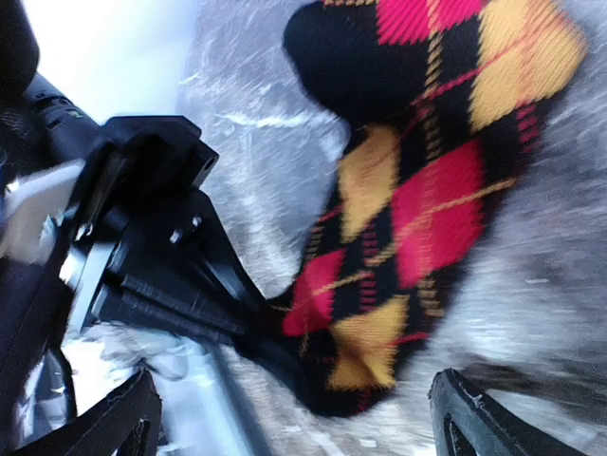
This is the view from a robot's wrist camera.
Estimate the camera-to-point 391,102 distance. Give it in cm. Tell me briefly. The camera is separated from point 391,102 by 11.1 centimeters.
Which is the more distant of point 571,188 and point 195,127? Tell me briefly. From the camera's viewpoint, the farther of point 571,188 and point 195,127 is point 195,127.
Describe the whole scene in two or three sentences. A black gripper reaches in from the left and holds one end of a black sock with a red and yellow argyle pattern. The sock lies across a grey, mottled surface. Parts of dark, rounded objects show along the bottom edge, and the area on the left is bright and blurry.
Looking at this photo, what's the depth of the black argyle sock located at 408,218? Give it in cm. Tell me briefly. The range from the camera to the black argyle sock located at 408,218 is 10.9 centimeters.
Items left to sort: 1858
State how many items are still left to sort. There are 1858 items left to sort.
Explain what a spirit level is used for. A spirit level is used to check whether a surface is perfectly horizontal or vertical.
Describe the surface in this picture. It is a grey surface with a mottled, slightly shiny look.
